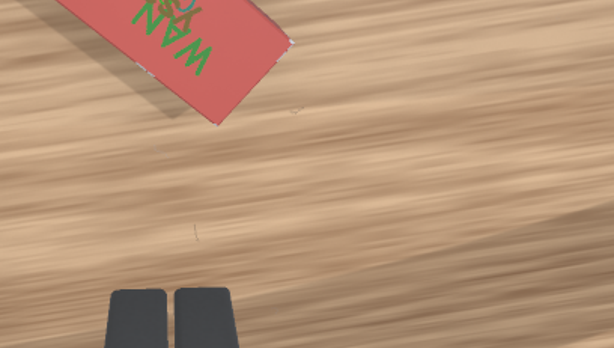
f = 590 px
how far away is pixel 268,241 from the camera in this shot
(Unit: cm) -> 29.0 cm
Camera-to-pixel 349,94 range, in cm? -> 26.5 cm
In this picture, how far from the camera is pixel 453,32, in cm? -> 26.4 cm
